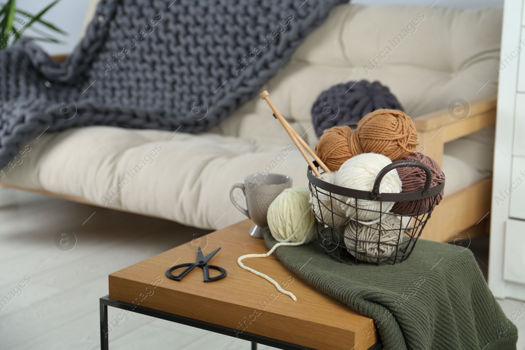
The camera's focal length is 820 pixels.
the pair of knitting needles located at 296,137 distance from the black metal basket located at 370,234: 0.22 meters
